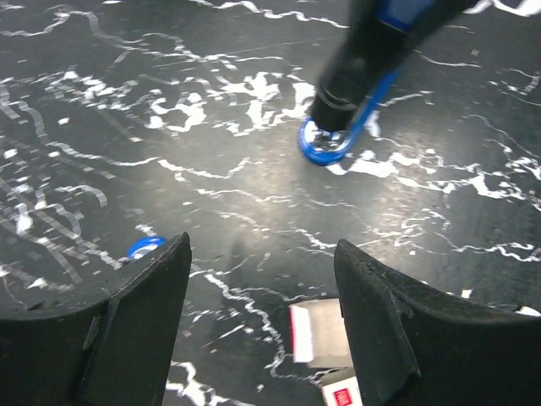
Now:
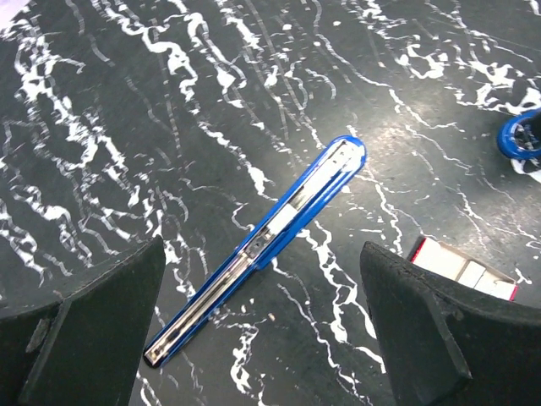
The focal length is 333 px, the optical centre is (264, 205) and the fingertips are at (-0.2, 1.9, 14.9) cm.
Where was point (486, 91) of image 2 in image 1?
[257, 109]
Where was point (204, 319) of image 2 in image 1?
out of view
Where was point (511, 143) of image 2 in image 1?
[317, 151]
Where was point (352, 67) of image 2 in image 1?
[106, 159]
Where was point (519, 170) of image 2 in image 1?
[339, 171]
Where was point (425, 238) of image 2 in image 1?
[290, 306]
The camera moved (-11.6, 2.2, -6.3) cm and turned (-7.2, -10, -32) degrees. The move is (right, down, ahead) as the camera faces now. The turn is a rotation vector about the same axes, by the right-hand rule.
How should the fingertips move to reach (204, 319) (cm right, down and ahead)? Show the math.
Same point in image 1: out of view, so can't triangulate
Depth: about 30.6 cm
Right of the camera = (x - centre x) * depth / focal length = (204 - 264) * 30.6 / 333 = -5.5 cm
Down from the camera = (y - centre y) * depth / focal length = (319 - 205) * 30.6 / 333 = 10.5 cm
Offset = (right, down, depth) - fingertips = (-5.5, 10.5, 30.6) - (-0.2, 1.9, 14.9) = (-5.3, 8.6, 15.7) cm
Would the fingertips close on that exact spot? no
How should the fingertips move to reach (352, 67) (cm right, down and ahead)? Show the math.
Same point in image 1: (106, 159)
Lens distortion: small
With the camera's turn undone = (106, 159) rotated by (7.2, 10, 32) degrees = (223, 60)
Parallax in x = 223 - 352 = -129 px
Pixels from centre = 223 - 264 = -41 px
Depth = (focal length * move right - pixels from centre * move ahead) / parallax = (333 * (-11.6) - (-41) * (-6.3)) / (-129) = (-3862.8 - 258.3) / (-129) = -4121.1 / (-129) = 31.9 cm
Right of the camera = (x - centre x) * depth / focal length = (352 - 264) * 31.9 / 333 = 8.4 cm
Down from the camera = (y - centre y) * depth / focal length = (67 - 205) * 31.9 / 333 = -13.2 cm
Offset = (right, down, depth) - fingertips = (8.4, -13.2, 31.9) - (-0.2, 1.9, 14.9) = (8.6, -15.1, 17.0) cm
Would the fingertips close on that exact spot? no
